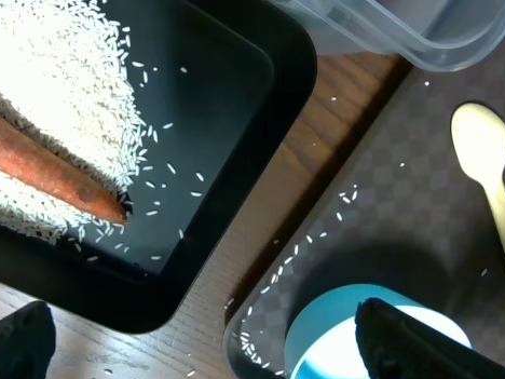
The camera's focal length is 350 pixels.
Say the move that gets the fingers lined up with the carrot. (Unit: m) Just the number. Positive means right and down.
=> -0.102, -0.015
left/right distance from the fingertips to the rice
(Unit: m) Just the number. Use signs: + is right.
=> -0.084
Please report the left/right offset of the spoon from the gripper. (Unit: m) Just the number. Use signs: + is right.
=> 0.205
